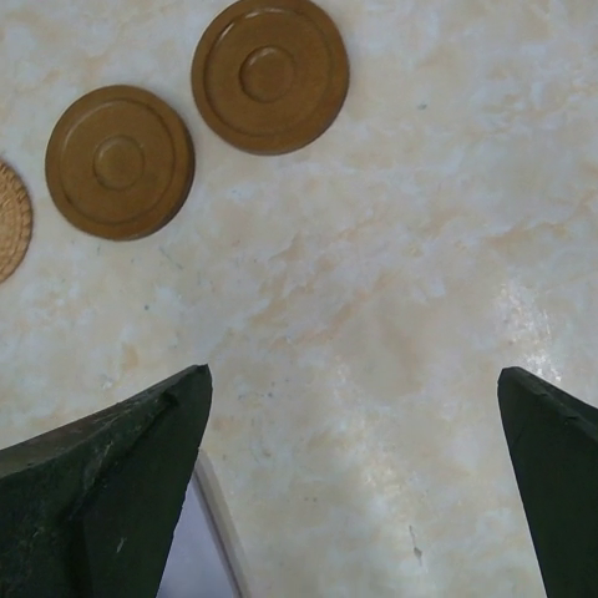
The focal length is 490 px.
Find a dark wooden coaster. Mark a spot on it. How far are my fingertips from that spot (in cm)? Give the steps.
Where the fingertips would meet: pixel (353, 369), depth ~ 14.9 cm
Dark wooden coaster: pixel (270, 67), depth ~ 32.8 cm
Forward = object depth - fingertip depth = 32.8 - 14.9 = 17.9 cm
Right of the fingertips ~ -6.1 cm
Down from the fingertips ~ -17.9 cm
Straight-line distance = sqrt(forward**2 + right**2 + down**2) = sqrt(17.9**2 + (-6.1)**2 + (-17.9)**2) = 26.0 cm
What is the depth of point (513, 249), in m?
0.313
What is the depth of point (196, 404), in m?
0.135
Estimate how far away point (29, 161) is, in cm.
35.8
